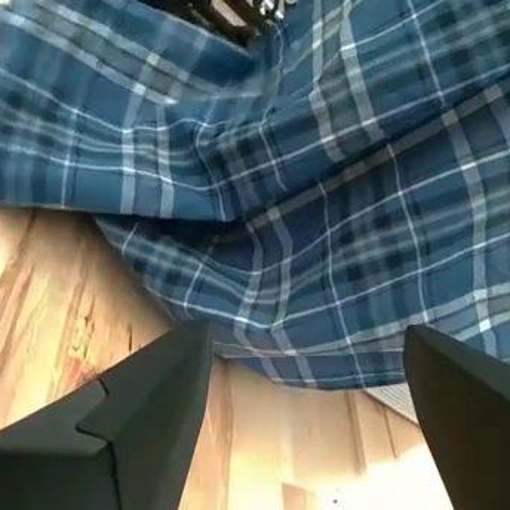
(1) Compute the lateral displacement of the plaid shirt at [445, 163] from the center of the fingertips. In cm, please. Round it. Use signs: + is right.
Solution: 6
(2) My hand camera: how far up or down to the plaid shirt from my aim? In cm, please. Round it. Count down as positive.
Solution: -3
